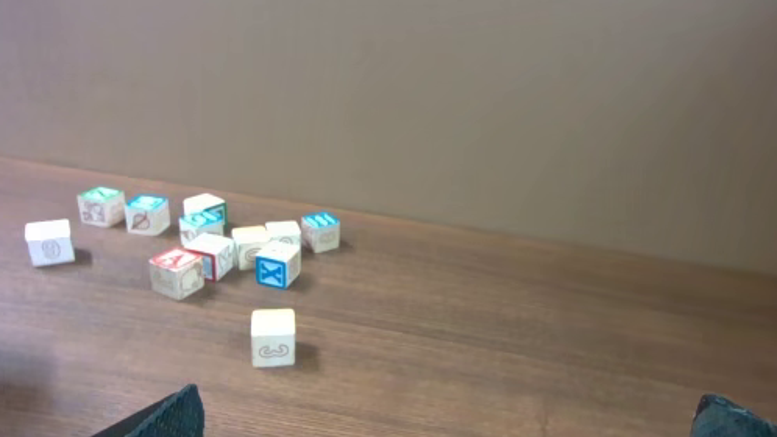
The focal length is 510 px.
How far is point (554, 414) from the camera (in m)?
0.366
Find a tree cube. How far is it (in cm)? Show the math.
Location: (100, 202)
Opposite edges: (101, 186), (101, 225)
Size in the image = 225 - 186 = 39 px
Real size ≈ 4.2 cm
Depth = focal length * real size / size in the image = 510 * 4.2 / 39 = 54.9 cm
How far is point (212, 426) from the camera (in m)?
0.314
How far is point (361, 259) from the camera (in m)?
0.532
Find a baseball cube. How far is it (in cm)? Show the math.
Location: (149, 219)
Opposite edges: (147, 195), (147, 234)
Size in the image = 234 - 195 = 39 px
Real size ≈ 4.0 cm
Depth = focal length * real size / size in the image = 510 * 4.0 / 39 = 52.3 cm
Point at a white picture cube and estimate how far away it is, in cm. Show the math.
Location: (49, 234)
Opposite edges: (46, 222), (52, 263)
Size in the image = sqrt((52 - 46)^2 + (263 - 222)^2) = 41 px
Real size ≈ 3.7 cm
Depth = focal length * real size / size in the image = 510 * 3.7 / 41 = 46.0 cm
